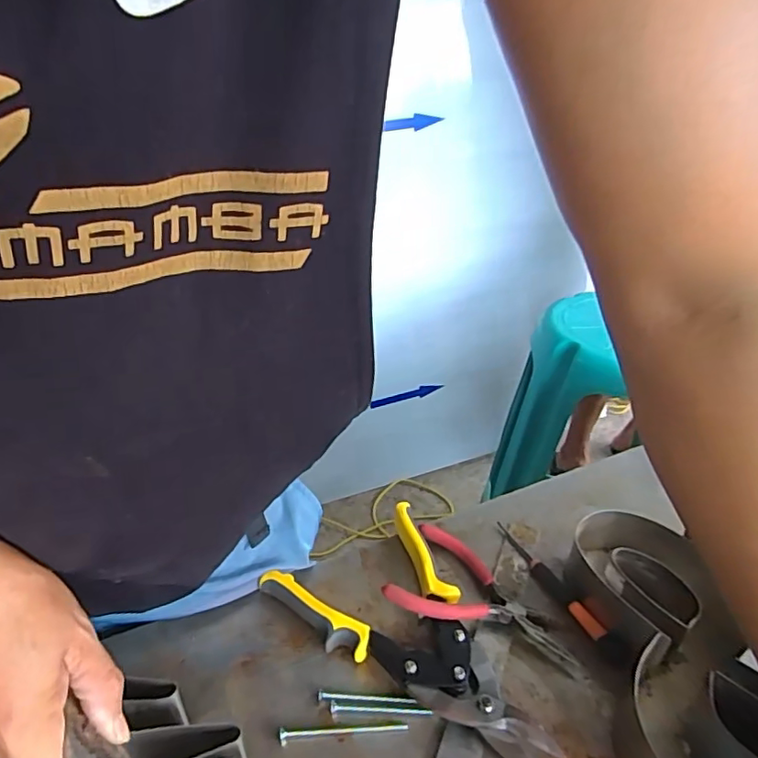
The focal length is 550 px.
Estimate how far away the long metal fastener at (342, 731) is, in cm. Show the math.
Endpoints: (278, 736), (407, 730)
Physical size ≈ 9.1 cm
Apparent size = sqrt((407 - 278)^2 + (736 - 730)^2) = 129 px
Depth = focal length * physical size / apparent size = 550 * 9.1 / 129 = 38.8 cm
